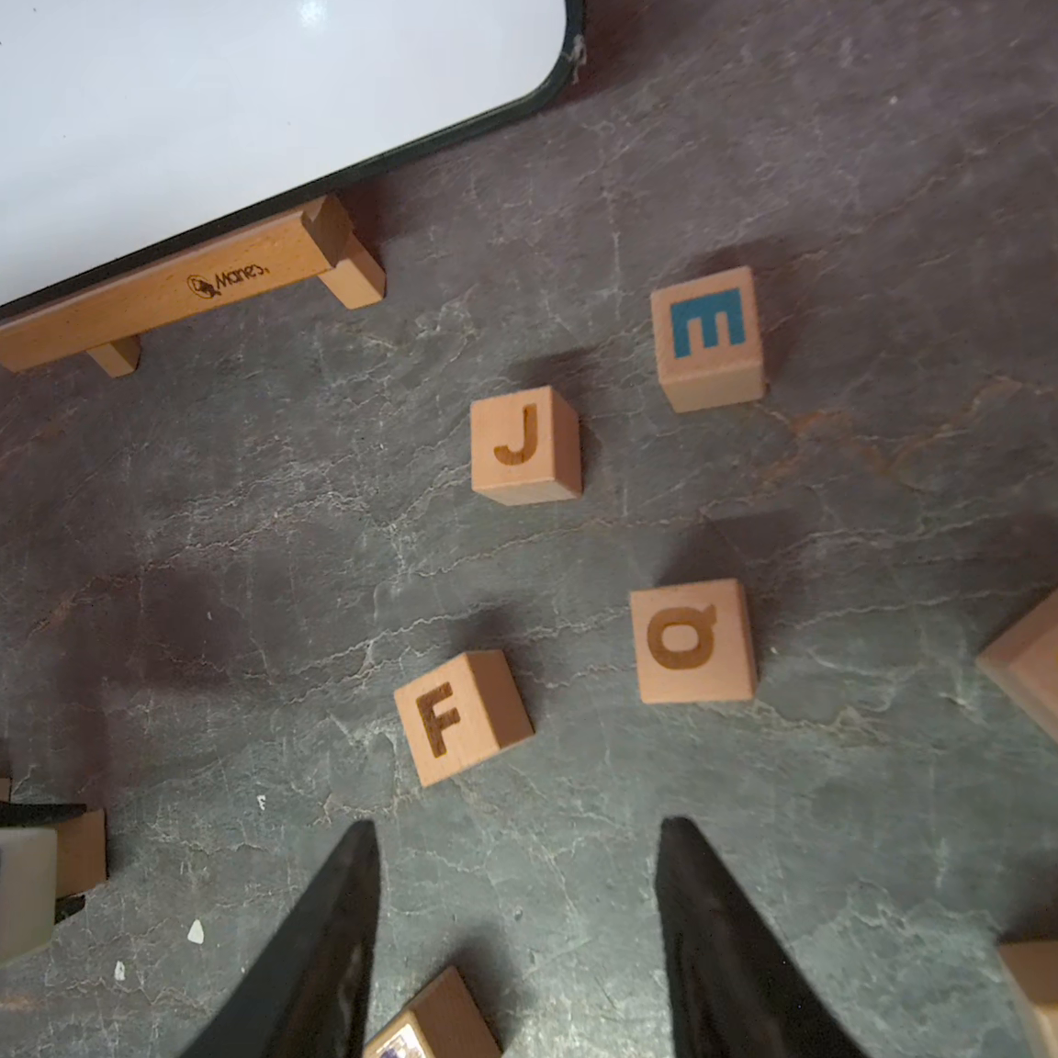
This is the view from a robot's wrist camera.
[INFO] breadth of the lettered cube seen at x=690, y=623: 30 millimetres
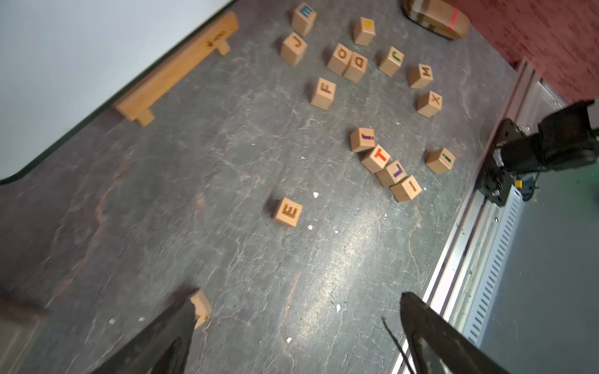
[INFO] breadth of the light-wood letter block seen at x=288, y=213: 32 millimetres
